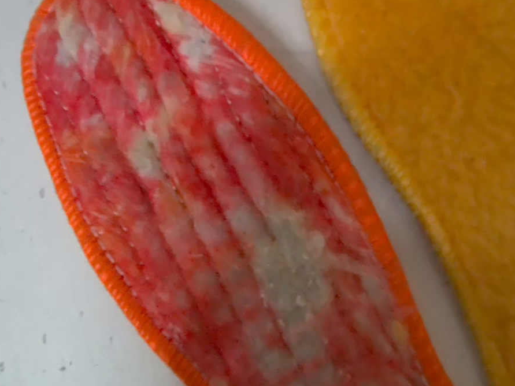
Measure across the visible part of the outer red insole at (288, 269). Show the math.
Real size ≈ 6.7 cm
Edge pixels: (162, 359), (374, 209)
Size in pixels = √((374 − 162)² + (359 − 209)²) = 260 px
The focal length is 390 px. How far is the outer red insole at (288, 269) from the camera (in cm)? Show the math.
Distance from the camera = focal length × real size / size in pixels = 390 × 6.7 / 260 = 10.1 cm
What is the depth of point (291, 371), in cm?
10.0
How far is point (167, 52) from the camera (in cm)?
10.0
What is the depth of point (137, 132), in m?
0.10
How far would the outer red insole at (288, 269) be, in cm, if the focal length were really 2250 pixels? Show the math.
Distance from the camera = focal length × real size / size in pixels = 2250 × 6.7 / 260 = 58.0 cm
